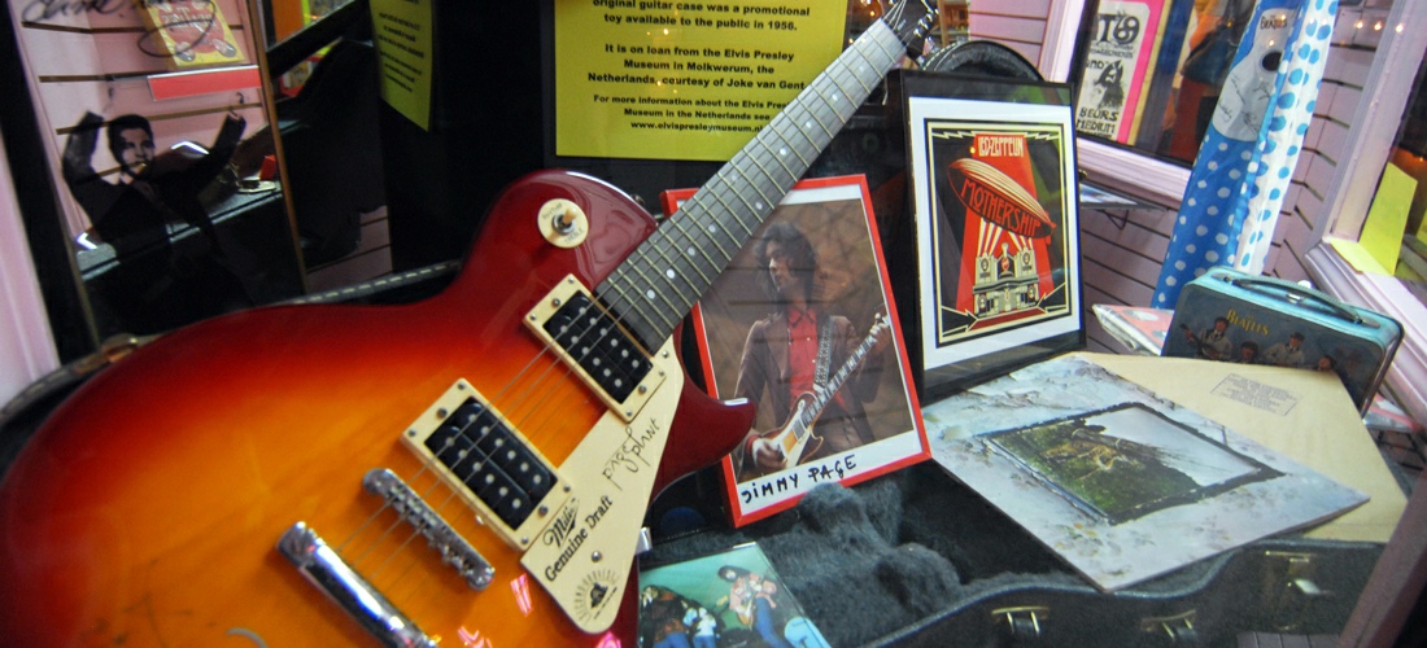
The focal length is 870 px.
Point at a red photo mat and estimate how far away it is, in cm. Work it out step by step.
Pixel: (833, 296)
Edge pixels: (808, 182), (819, 484)
Size in pixels = √((819 − 808)² + (484 − 182)²) = 302 px
True size ≈ 30.2 cm
Distance from the camera = focal length × true size ÷ size in pixels = 870 × 30.2 ÷ 302 = 87.0 cm
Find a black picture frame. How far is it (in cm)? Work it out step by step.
Pixel: (950, 261)
Edge pixels: (981, 380), (986, 78)
Size in pixels = √((986 − 981)² + (380 − 78)²) = 302 px
True size ≈ 34.1 cm
Distance from the camera = focal length × true size ÷ size in pixels = 870 × 34.1 ÷ 302 = 98.2 cm
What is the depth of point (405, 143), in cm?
79.9
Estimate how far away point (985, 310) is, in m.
1.006
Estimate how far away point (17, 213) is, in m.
0.493
